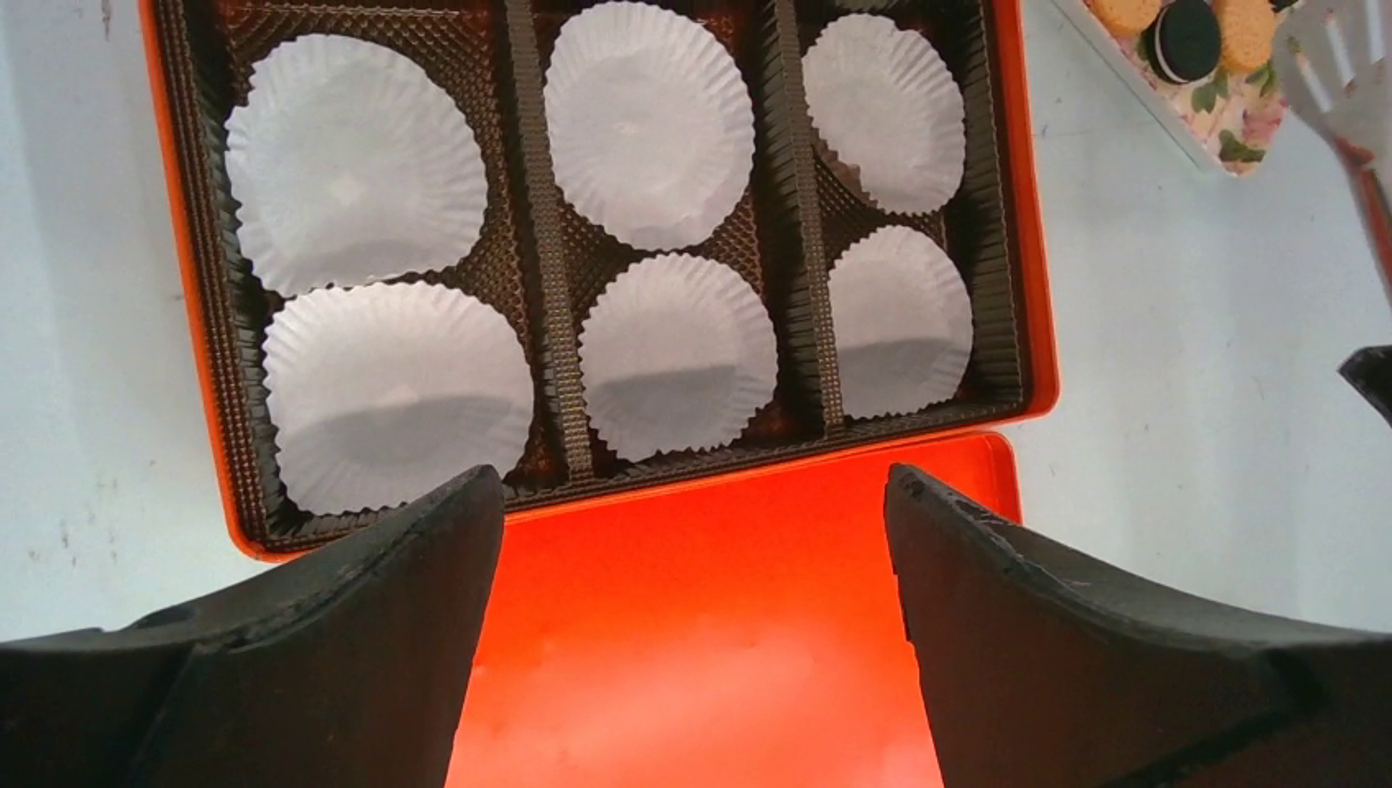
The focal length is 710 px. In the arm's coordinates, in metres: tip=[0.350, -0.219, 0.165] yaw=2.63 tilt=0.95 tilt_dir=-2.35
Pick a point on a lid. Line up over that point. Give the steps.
Lid: at (693, 660)
Where the gripper would land: (589, 451)
Error right in the image: about 0.056 m
Error up in the image: about -0.097 m
Image right, in the arm's axes = (cos(yaw), sin(yaw)) = (cos(2.63), sin(2.63)) = (-0.872, 0.490)
Image up, in the arm's axes = (-sin(yaw), cos(yaw)) = (-0.490, -0.872)
Move = error right * image right + error up * image up = 0.056 * (-0.872, 0.490) + (-0.097) * (-0.490, -0.872) = (-0.001, 0.112) m
Goal = tip + move = (0.350, -0.219) + (-0.001, 0.112) = (0.349, -0.107) m
Length of the move = sqrt((-0.001)^2 + 0.112^2) = 0.112 m
Lined up before the move (within 0.02 m)? 0.112 >= 0.02, so no
